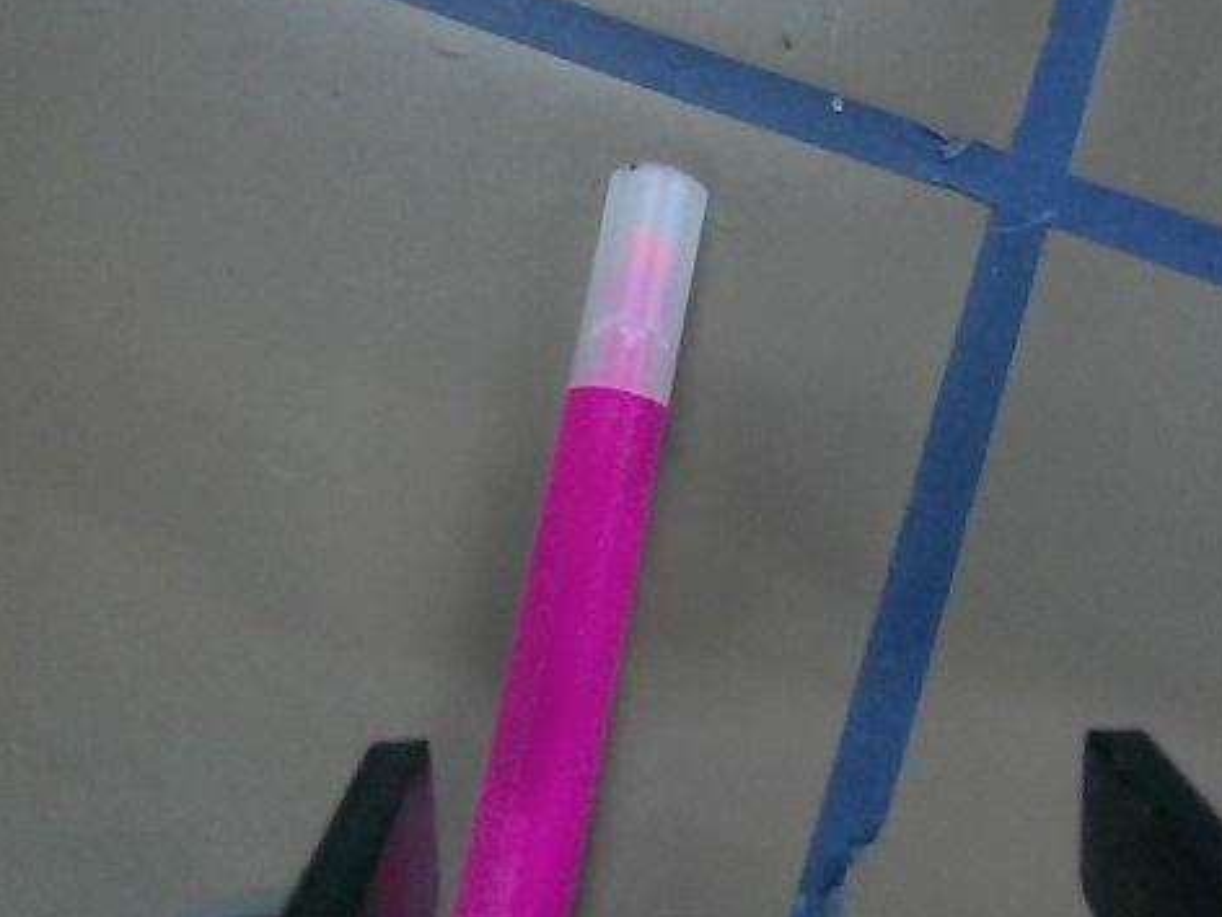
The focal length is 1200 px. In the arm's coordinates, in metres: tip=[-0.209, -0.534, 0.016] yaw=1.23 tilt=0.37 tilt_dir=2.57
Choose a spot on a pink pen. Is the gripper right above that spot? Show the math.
Pink pen: at (521, 869)
Spot straight below the gripper: (733, 766)
Error right in the picture: about -0.031 m
Error up in the picture: about -0.012 m
Picture right, in the arm's axes = (cos(yaw), sin(yaw)) = (cos(1.23), sin(1.23)) = (0.334, 0.942)
Picture up, in the arm's axes = (-sin(yaw), cos(yaw)) = (-0.942, 0.334)
Move = error right * picture right + error up * picture up = -0.031 * (0.334, 0.942) + (-0.012) * (-0.942, 0.334) = (0.001, -0.033) m
Goal = tip + move = (-0.209, -0.534) + (0.001, -0.033) = (-0.208, -0.567) m
Distance to move = sqrt(0.001^2 + (-0.033)^2) = 0.033 m
Lined up (within 0.02 m)? 0.033 >= 0.02, so no
